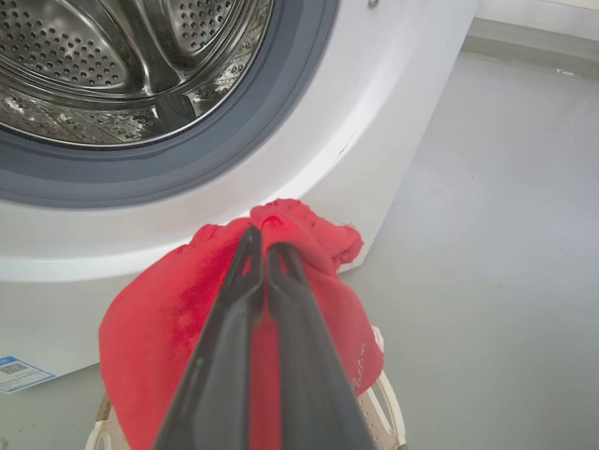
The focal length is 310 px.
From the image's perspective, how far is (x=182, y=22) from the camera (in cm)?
51.5

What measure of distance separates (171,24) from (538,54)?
5.109 feet

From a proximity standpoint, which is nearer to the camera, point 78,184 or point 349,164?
point 78,184

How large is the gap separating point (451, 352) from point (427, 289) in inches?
4.61

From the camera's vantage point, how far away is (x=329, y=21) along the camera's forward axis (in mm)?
238

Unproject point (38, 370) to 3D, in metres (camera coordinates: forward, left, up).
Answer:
(0.393, 0.360, -0.203)

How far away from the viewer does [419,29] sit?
26.2cm

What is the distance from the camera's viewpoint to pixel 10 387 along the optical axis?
0.394 meters

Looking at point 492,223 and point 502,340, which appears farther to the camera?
point 492,223

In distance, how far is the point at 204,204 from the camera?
32.6 cm

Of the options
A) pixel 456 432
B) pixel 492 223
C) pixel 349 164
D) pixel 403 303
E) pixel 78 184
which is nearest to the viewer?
pixel 78 184

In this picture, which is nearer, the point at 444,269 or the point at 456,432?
the point at 456,432

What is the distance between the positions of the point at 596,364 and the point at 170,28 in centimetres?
92.2

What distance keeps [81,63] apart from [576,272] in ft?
3.339

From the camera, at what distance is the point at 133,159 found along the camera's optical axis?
0.302 meters

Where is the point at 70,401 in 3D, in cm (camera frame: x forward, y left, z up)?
(43.5, 34.5, -26.8)

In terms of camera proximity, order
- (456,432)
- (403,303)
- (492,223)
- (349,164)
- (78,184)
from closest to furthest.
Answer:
(78,184), (349,164), (456,432), (403,303), (492,223)

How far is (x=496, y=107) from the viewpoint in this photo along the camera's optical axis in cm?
107.2

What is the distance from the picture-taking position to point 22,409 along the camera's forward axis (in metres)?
0.420

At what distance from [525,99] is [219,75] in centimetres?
111.8

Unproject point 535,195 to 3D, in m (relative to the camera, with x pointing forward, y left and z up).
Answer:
(0.803, -0.584, 0.072)

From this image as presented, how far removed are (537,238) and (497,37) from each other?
1115 millimetres

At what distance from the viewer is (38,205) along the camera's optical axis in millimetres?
241
